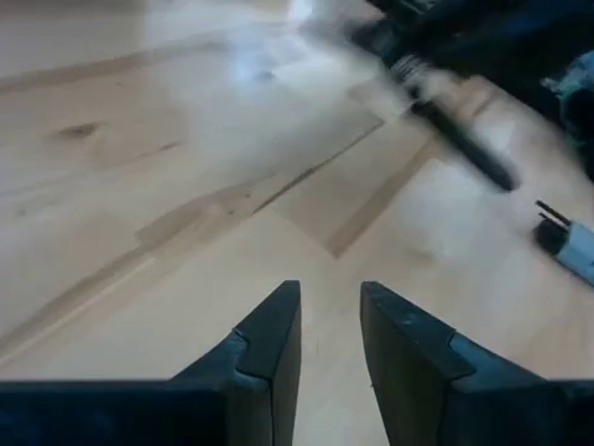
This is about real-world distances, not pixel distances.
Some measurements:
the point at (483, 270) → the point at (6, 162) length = 9 in
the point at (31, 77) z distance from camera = 8 in
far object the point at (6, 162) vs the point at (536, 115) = the point at (536, 115)
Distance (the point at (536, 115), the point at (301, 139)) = 14 in
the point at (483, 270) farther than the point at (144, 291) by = 3 in
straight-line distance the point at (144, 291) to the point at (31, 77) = 5 in
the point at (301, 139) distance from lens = 10 in
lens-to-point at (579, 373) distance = 8 in
